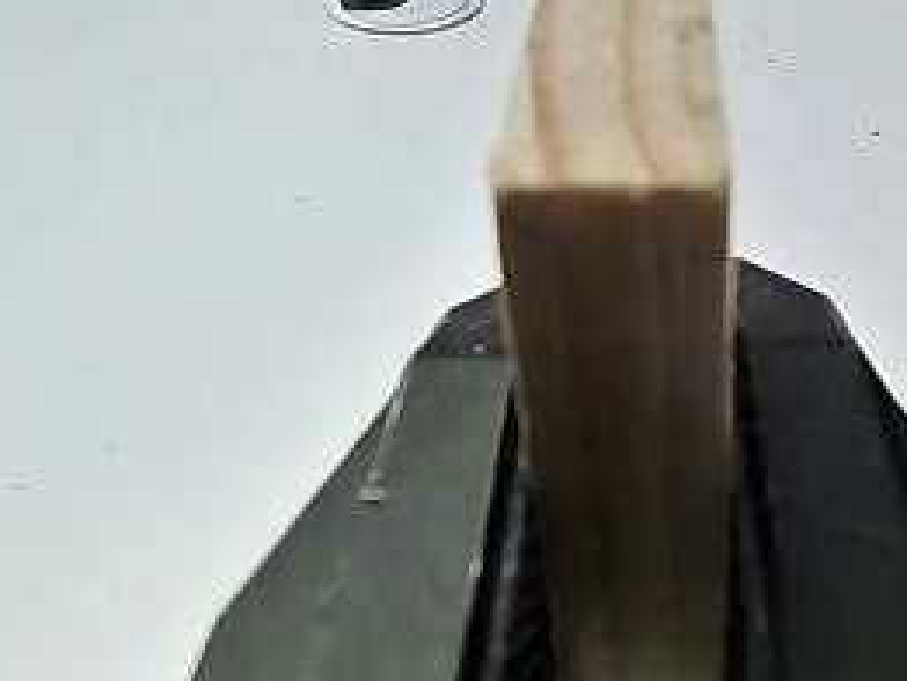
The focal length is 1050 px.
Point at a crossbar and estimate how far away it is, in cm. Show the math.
Pixel: (616, 192)
Edges: (532, 496), (733, 485)
Apparent size = √((733 − 532)² + (496 − 485)²) = 201 px
True size ≈ 1.2 cm
Depth = focal length × true size / apparent size = 1050 × 1.2 / 201 = 6.3 cm
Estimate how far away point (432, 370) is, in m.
0.075
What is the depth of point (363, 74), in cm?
32.8
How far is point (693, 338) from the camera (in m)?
0.060
